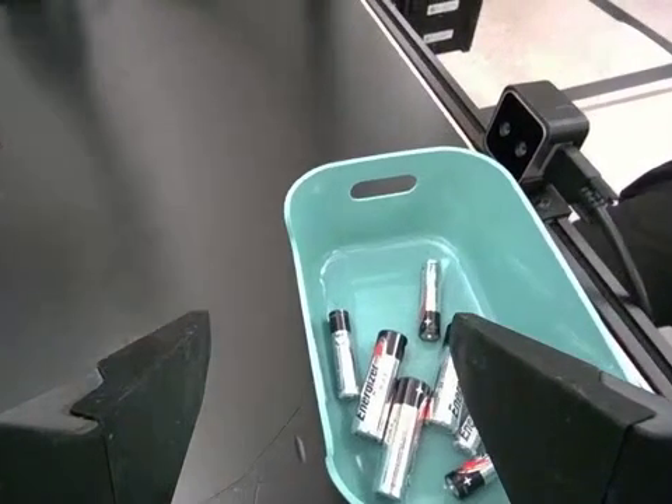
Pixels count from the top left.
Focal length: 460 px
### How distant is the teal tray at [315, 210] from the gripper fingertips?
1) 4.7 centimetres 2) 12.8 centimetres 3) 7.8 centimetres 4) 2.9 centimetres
2) 12.8 centimetres

